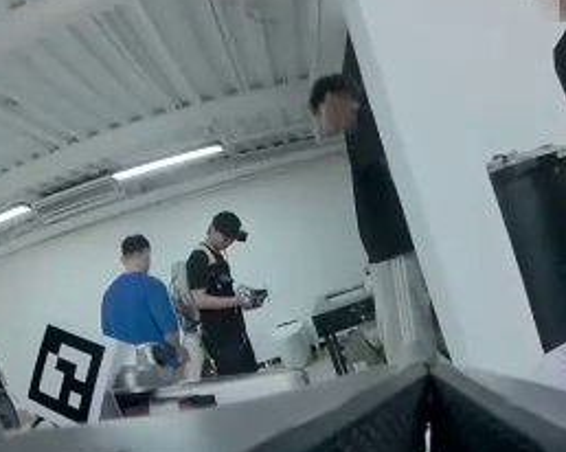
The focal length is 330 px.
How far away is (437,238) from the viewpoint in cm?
83.6

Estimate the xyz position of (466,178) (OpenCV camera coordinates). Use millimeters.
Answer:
(512, -136, 842)

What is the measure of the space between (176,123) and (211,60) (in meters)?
0.825

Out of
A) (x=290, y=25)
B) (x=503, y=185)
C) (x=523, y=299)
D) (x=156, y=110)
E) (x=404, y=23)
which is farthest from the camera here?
(x=156, y=110)

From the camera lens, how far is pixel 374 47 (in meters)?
0.902

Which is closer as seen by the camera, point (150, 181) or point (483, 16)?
point (483, 16)

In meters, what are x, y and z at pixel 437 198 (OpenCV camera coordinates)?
(0.417, -0.074, 0.844)

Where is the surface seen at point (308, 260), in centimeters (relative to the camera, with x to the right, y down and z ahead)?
(29.3, 41.4, 414.9)

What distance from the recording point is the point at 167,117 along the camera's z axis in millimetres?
3291

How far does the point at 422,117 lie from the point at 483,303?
583 millimetres

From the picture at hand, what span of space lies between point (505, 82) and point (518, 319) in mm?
1577

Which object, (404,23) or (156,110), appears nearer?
(404,23)

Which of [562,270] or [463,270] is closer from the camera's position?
[463,270]

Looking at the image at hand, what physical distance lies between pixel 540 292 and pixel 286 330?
11.456 feet

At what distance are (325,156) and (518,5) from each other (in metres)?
2.837

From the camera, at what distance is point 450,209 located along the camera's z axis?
838 millimetres

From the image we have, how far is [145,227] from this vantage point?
4567 millimetres

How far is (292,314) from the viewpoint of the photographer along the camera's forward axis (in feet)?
13.715

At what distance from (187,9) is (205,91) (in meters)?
1.053

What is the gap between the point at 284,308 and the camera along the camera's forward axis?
421.0 centimetres

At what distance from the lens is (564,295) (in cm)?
94.8

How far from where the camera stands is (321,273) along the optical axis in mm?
4113

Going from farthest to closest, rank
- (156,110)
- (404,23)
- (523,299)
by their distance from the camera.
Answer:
1. (156,110)
2. (404,23)
3. (523,299)
